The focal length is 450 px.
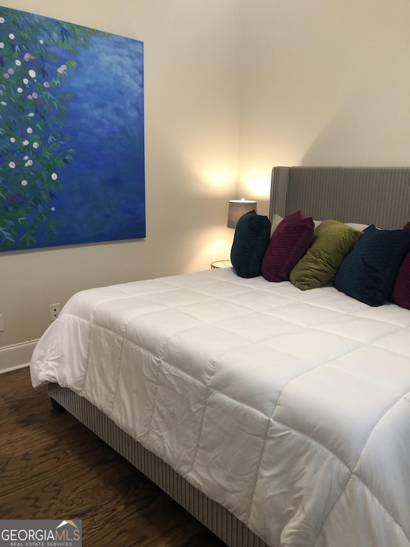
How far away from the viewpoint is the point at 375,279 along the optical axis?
7.30 feet

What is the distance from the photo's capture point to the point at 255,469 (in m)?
1.32

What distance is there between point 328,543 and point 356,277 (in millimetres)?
1415

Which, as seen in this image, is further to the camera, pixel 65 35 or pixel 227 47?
pixel 227 47

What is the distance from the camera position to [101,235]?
3.27m

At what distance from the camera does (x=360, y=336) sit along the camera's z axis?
172 cm

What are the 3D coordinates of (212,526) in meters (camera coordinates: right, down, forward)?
(0.02, 0.86, 1.53)

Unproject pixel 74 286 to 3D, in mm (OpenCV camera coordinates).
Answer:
(-928, 91, 3219)

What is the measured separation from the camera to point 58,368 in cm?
222

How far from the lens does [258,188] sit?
3.98 m

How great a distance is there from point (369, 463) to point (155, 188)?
2816 mm

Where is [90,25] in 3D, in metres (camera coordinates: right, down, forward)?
(-0.75, -1.63, 2.98)

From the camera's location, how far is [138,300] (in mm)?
2162

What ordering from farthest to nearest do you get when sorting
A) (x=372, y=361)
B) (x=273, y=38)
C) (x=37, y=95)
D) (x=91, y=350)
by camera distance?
1. (x=273, y=38)
2. (x=37, y=95)
3. (x=91, y=350)
4. (x=372, y=361)

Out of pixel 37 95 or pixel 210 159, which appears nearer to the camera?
pixel 37 95

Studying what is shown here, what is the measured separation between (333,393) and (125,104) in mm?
2677

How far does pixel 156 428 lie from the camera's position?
168 cm

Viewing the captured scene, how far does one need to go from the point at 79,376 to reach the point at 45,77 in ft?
6.16

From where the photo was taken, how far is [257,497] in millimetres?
1296

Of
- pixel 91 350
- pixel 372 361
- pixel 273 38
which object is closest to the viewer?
pixel 372 361

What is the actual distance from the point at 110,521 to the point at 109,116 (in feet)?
8.28

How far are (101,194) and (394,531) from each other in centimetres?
271

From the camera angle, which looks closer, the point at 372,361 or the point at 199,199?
the point at 372,361
